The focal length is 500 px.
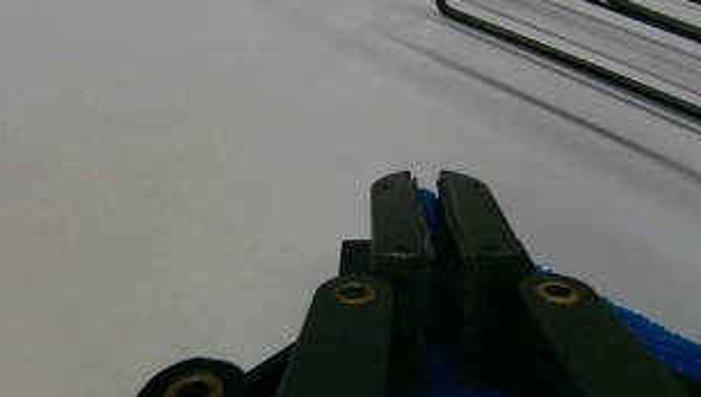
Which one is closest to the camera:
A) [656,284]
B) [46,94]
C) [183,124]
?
[656,284]

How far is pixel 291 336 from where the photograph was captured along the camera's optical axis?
6.17 inches

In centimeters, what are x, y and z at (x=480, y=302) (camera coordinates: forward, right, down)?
(7.7, 2.0, 1.6)

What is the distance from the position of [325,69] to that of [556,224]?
11.5cm

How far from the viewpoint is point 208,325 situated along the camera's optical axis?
16.2cm

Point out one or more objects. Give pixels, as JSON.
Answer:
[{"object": "blue cloth", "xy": [651, 336]}]

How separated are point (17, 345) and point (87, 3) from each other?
17.9 cm

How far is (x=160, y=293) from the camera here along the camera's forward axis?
0.17m

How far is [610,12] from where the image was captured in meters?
0.21

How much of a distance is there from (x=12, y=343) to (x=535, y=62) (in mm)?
216

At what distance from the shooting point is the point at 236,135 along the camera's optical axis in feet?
0.66

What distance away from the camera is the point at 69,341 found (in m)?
0.17

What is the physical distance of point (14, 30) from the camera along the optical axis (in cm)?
25.7

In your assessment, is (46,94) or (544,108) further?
(46,94)

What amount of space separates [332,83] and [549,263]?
0.371 feet

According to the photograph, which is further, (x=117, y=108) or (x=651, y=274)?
(x=117, y=108)

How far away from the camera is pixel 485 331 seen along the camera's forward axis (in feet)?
0.26

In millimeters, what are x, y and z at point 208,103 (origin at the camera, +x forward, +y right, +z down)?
(213, -60, -40)
